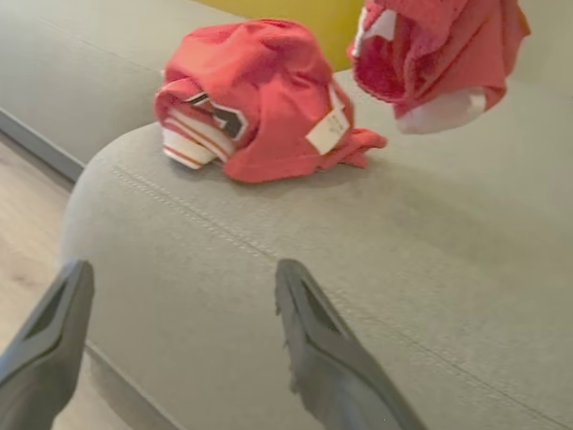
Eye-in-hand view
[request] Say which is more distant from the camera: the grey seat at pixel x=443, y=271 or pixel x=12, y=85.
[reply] pixel x=12, y=85
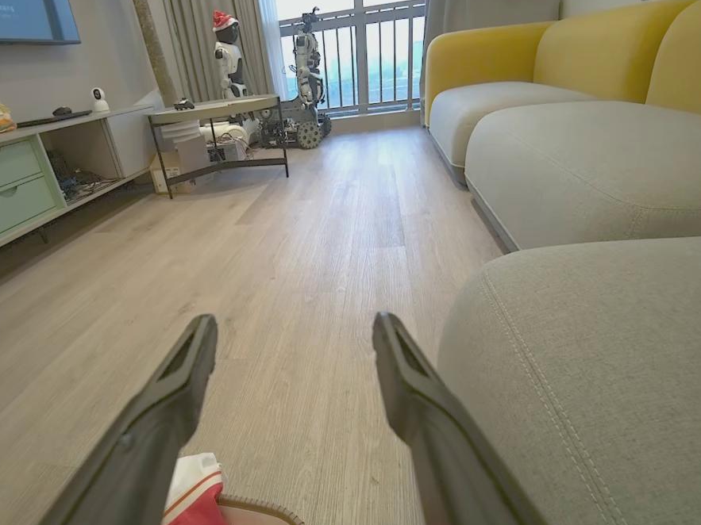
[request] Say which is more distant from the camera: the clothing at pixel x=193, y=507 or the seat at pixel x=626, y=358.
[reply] the clothing
